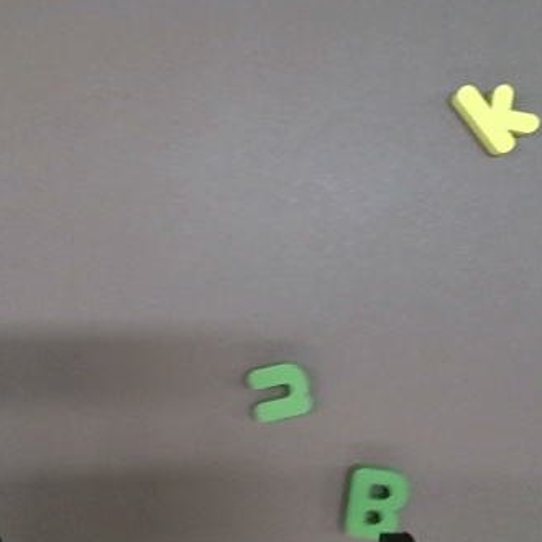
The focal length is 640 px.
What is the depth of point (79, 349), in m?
0.274
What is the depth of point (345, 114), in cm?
27.1
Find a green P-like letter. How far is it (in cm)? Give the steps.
Pixel: (375, 491)
Opposite edges: (373, 537), (380, 469)
Span in pixels = √((380 − 373)² + (537 − 469)²) = 68 px
Real span ≈ 3.1 cm
Distance = focal length × real span / span in pixels = 640 × 3.1 / 68 = 29.2 cm
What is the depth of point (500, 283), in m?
0.277
